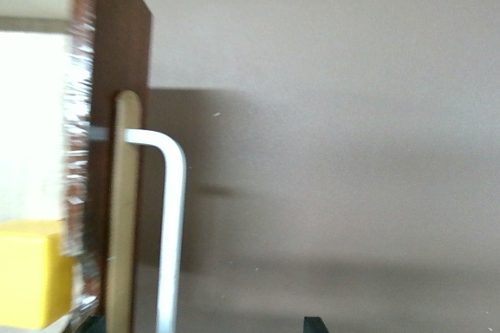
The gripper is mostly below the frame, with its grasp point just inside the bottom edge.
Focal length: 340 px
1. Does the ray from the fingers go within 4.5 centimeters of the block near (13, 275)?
Nope
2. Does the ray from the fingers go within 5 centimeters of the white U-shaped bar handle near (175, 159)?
Nope
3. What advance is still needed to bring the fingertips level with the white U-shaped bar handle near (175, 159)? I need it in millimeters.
Still 25 millimeters.
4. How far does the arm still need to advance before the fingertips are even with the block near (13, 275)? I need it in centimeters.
Something like 1.0 centimeters.
